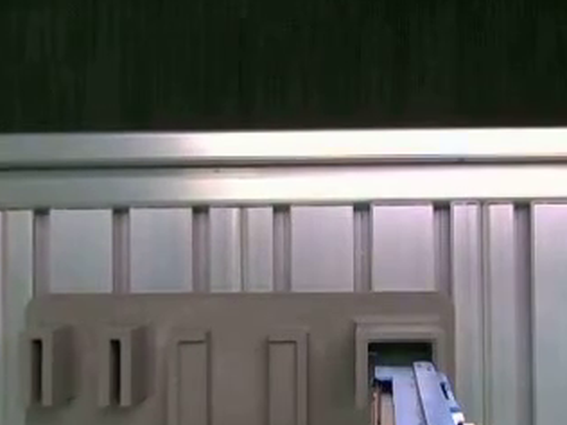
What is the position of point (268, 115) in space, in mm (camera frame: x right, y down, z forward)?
(-22, -159, 1189)

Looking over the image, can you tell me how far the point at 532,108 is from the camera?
1140mm

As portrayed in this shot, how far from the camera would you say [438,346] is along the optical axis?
30.3 cm

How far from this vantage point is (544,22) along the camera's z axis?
3.756 feet

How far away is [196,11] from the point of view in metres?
1.208

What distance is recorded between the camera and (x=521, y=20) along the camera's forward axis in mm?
1149

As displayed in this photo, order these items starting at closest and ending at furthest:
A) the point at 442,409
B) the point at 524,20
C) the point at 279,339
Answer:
the point at 442,409 < the point at 279,339 < the point at 524,20

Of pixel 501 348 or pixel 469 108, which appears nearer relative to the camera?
pixel 501 348

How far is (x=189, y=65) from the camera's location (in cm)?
120.7

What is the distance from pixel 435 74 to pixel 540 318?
0.879 metres

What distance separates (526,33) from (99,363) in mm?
1017

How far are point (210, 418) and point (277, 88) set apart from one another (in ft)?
2.942

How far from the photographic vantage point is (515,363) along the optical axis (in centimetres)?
33.9

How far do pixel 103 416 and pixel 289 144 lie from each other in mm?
160

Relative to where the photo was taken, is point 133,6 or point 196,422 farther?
point 133,6

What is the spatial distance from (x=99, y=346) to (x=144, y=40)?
3.147 feet

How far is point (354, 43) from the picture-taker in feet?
3.860

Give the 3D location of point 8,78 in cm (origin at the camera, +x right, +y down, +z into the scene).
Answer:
(-45.0, -22.2, 124.8)

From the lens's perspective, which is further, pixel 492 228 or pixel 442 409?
pixel 492 228

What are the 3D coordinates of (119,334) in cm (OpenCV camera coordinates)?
(-7.3, 5.5, 33.2)

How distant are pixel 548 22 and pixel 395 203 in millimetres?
937

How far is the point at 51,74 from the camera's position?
123.7cm

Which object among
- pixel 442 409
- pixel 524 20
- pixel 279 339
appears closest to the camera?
pixel 442 409
